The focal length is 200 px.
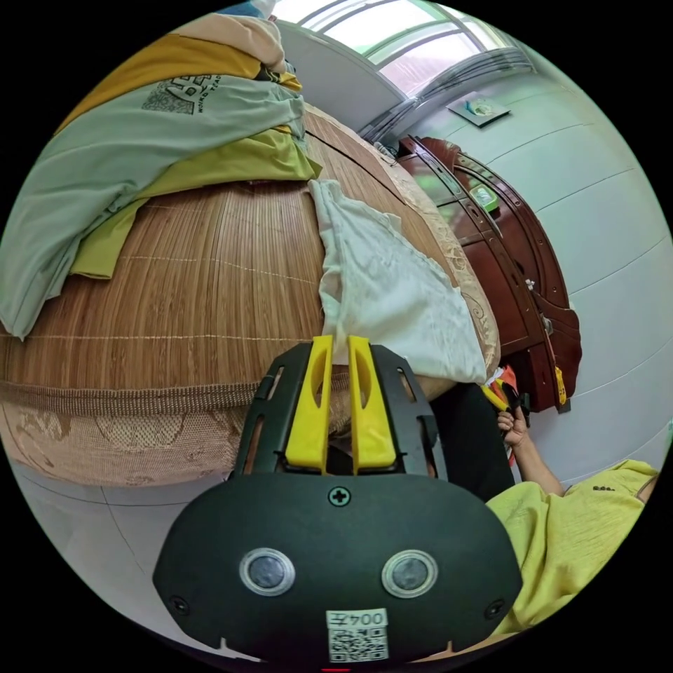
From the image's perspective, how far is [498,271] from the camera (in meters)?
1.073

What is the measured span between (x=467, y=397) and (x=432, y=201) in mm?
1605

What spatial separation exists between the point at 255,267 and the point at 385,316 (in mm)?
224

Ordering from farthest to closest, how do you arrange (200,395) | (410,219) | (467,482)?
(410,219)
(467,482)
(200,395)

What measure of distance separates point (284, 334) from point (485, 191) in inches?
82.49

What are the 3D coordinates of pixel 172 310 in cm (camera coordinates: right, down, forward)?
(-15.5, -2.9, 14.2)

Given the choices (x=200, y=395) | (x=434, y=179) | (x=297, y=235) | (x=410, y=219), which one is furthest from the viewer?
(x=434, y=179)

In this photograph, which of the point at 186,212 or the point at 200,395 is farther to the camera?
the point at 186,212

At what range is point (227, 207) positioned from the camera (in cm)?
21.8

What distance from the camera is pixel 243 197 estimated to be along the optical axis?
24.5 centimetres

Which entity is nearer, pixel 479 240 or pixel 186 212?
pixel 186 212

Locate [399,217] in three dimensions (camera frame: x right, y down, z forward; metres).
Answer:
(0.196, -0.414, 0.562)

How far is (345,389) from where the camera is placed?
0.244 meters

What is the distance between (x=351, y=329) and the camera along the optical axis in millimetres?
260

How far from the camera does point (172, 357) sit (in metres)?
0.132

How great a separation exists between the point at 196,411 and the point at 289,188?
42.8 centimetres

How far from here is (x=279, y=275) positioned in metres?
0.240

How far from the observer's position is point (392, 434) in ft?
0.230

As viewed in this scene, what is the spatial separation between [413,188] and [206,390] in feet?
6.337

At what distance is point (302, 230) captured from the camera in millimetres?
307

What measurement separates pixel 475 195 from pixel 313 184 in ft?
5.874

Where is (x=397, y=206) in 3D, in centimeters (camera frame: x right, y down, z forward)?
(28.7, -68.4, 83.3)

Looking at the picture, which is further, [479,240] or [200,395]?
[479,240]
